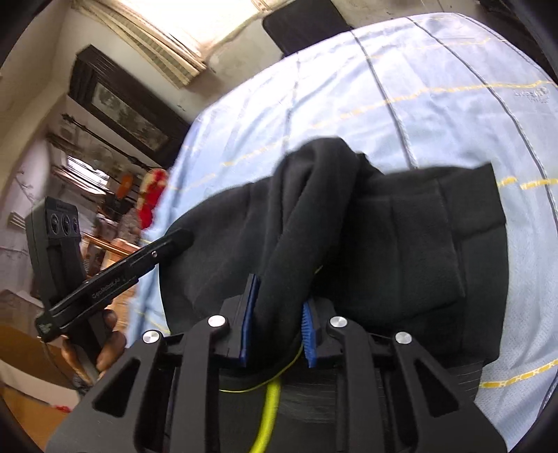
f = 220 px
Estimate how far pixel (149,212) lies from pixel (126,100) in the physical scene. [inches] Number only.
Answer: 36.7
how far apart pixel (151,88) and pixel (454,262)
[inches] Number only.
Answer: 76.4
What's the camera's distance to pixel (351,282) (inches)? Number only.
Answer: 5.3
How much further from the lens than pixel (328,329) is pixel (126,100) (inches)? Number only.
Answer: 41.3
Is the camera more than 8 inches away from pixel (454,262)?
Answer: no
